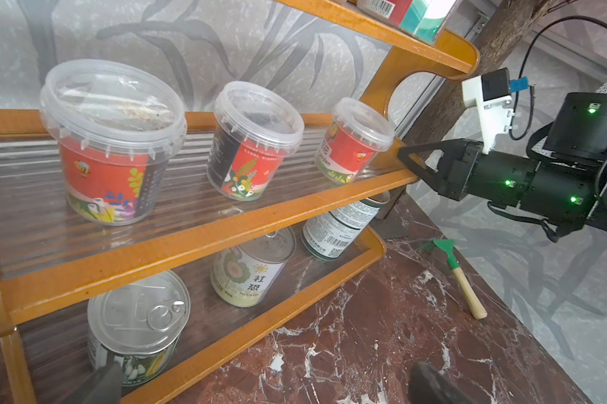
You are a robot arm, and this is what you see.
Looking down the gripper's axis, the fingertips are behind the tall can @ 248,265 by 179 millimeters.
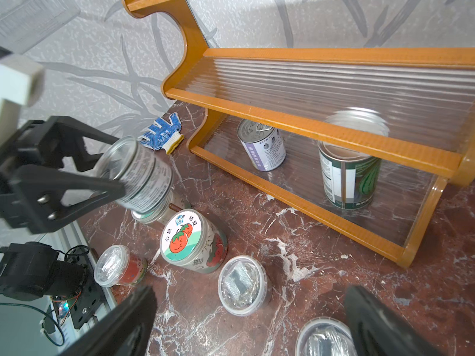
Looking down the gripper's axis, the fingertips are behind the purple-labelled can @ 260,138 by 277 millimeters.
